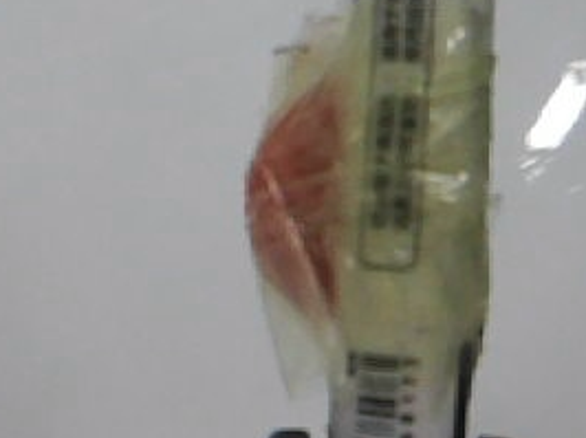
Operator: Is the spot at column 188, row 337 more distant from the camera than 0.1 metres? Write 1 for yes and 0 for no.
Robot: 1
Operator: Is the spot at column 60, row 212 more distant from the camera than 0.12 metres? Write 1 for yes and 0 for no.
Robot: 1
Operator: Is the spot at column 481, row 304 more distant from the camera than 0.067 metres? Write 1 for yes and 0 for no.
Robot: 1
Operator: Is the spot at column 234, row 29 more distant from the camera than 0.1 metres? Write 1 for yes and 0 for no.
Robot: 1
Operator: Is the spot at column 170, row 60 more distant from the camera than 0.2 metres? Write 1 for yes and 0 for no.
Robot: 1
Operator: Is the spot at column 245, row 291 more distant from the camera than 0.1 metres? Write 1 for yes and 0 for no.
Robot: 1
